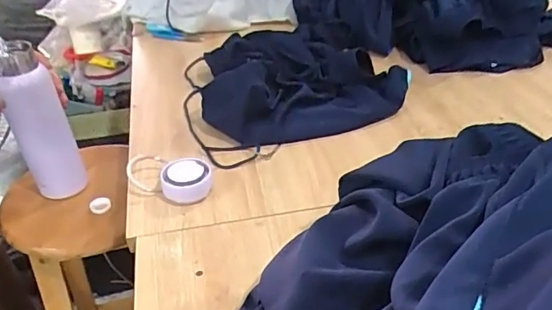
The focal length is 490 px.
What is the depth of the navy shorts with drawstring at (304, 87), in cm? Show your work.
Opposite edges: (200, 90), (408, 83)
Actual span ≈ 35.9 cm
Apparent span = sqrt((408 - 200)^2 + (90 - 83)^2) = 208 px
Distance = focal length * actual span / apparent span = 490 * 35.9 / 208 = 84.6 cm
